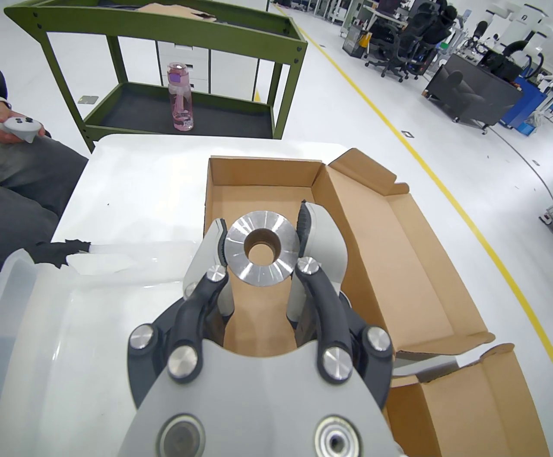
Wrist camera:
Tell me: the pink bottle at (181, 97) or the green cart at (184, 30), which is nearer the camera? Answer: Going with the green cart.
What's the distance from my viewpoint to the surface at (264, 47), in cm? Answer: Maybe 48.6 centimeters.
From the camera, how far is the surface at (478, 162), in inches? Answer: Maybe 83.3 inches.
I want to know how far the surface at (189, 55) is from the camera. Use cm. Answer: The camera is 149.9 centimeters from the surface at (189, 55).
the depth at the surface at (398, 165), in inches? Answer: It's roughly 66.7 inches from the lens.
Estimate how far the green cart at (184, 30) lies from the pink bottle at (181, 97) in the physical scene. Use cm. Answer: Just about 27.7 centimeters.
